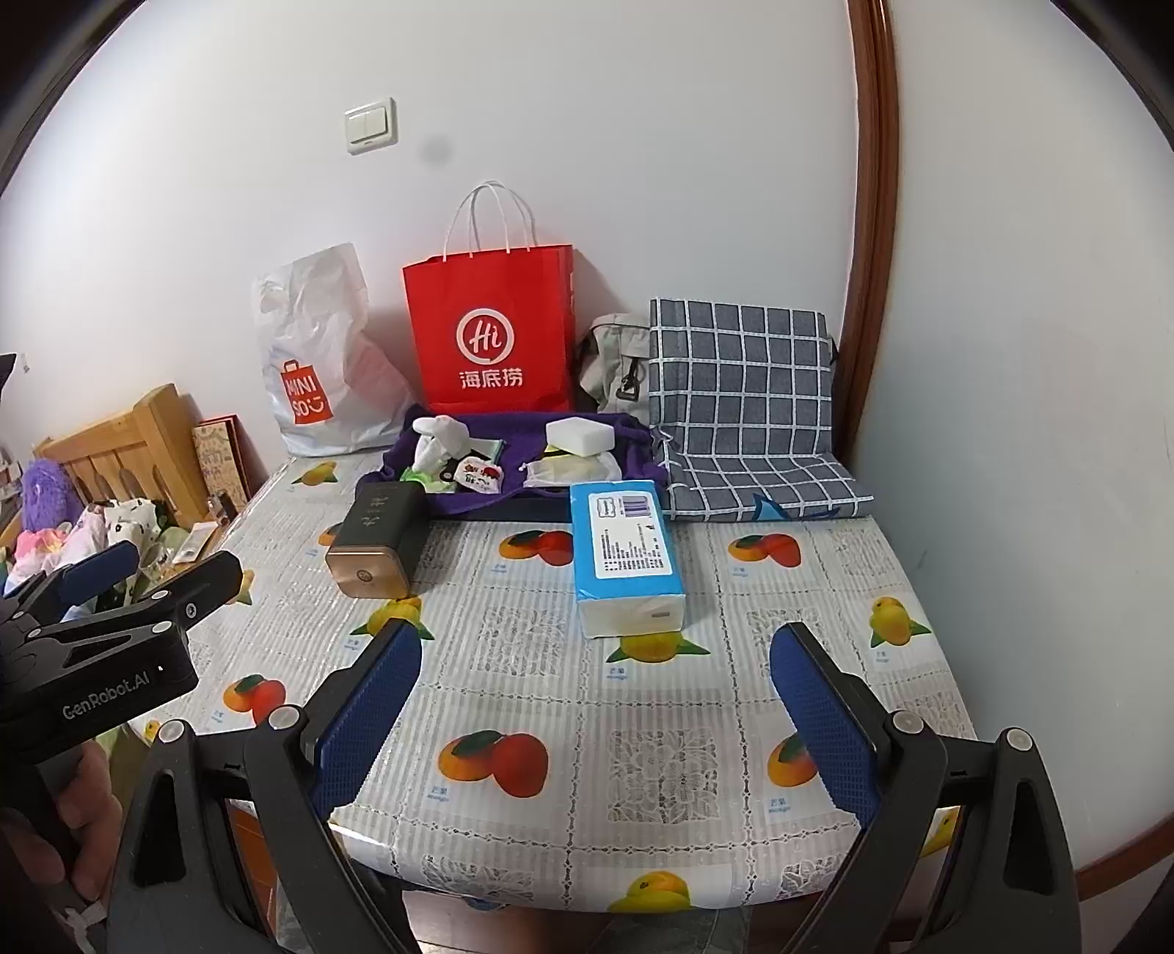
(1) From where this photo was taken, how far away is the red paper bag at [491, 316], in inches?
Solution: About 22.9 in.
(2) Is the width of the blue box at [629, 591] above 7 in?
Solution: no
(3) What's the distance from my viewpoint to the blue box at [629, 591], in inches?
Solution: That's 14.0 in.
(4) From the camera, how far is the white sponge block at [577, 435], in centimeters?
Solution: That's 54.0 cm.
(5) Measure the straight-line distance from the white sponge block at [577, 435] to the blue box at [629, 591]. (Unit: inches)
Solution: About 9.6 in, straight-line.
